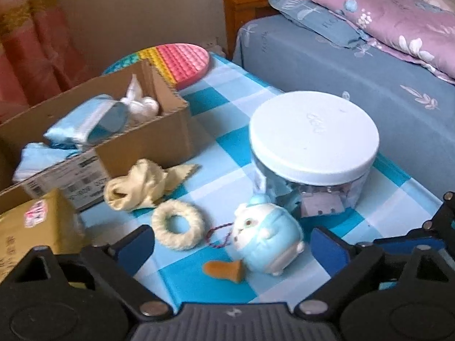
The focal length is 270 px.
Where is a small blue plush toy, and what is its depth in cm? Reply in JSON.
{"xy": [266, 234], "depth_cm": 15.8}
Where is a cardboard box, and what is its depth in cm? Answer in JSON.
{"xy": [163, 141], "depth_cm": 23.9}
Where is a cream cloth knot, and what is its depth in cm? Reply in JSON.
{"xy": [144, 185], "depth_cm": 21.4}
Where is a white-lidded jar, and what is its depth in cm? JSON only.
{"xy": [314, 144], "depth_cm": 17.6}
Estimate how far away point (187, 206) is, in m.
0.22
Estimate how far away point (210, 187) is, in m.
0.25
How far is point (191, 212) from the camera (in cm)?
21.2
